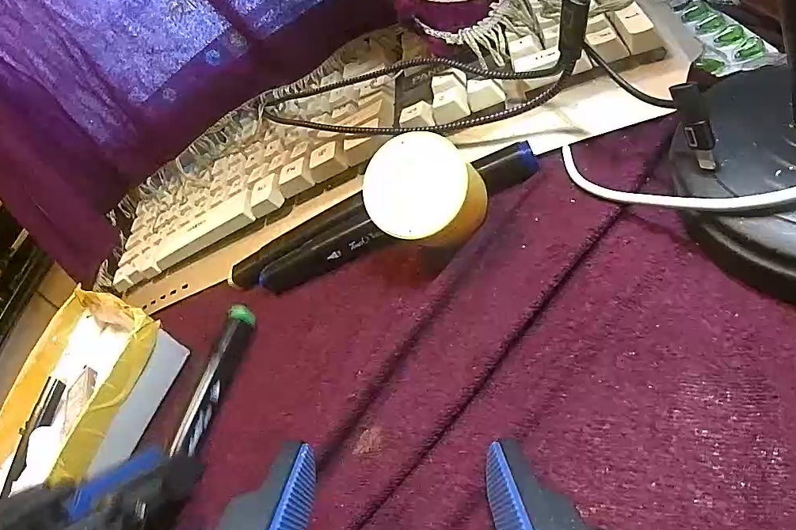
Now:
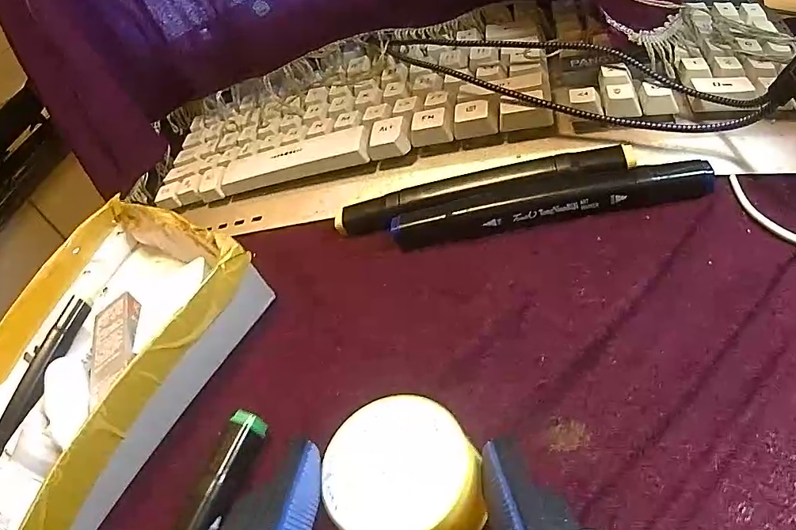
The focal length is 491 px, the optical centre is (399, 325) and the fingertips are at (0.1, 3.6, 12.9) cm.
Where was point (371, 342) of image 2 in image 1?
[255, 382]
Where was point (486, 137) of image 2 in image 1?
[341, 174]
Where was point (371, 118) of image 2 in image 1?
[253, 179]
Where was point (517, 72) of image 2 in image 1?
[364, 104]
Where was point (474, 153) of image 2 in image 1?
[334, 191]
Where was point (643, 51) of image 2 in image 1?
[467, 48]
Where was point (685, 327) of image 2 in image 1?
[485, 318]
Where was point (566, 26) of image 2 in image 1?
[410, 44]
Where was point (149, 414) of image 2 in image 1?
[99, 463]
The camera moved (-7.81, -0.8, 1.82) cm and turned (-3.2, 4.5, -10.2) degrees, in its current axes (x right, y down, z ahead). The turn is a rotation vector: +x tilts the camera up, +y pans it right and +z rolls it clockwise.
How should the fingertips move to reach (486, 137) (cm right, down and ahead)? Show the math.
Same point in image 1: (341, 174)
Lens distortion: small
Corrected for the turn = (341, 174) rotated by (3.2, -4.5, 10.2) degrees = (331, 130)
Parallax in x = 331 - 486 = -155 px
Pixels from centre = 331 - 399 = -68 px
Depth = (focal length * move right - pixels from centre * move ahead) / parallax = (491 * (-7.81) - (-68) * 1.82) / (-155) = (-3834.71 - (-123.76)) / (-155) = -3710.95 / (-155) = 23.9 cm
Right of the camera: about 4.5 cm
Down from the camera: about -9.8 cm
Offset = (right, down, depth) - fingertips = (4.5, -9.8, 23.9) - (0.1, 3.6, 12.9) = (4.4, -13.4, 11.0) cm
Between the fingers? no
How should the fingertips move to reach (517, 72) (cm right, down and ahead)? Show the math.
Same point in image 1: (364, 104)
Lens distortion: too large to triangulate
Estimated depth: about 23.0 cm
Right of the camera: about 6.3 cm
Down from the camera: about -13.5 cm
Offset = (right, down, depth) - fingertips = (6.3, -13.5, 23.0) - (0.1, 3.6, 12.9) = (6.2, -17.1, 10.1) cm
Between the fingers? no
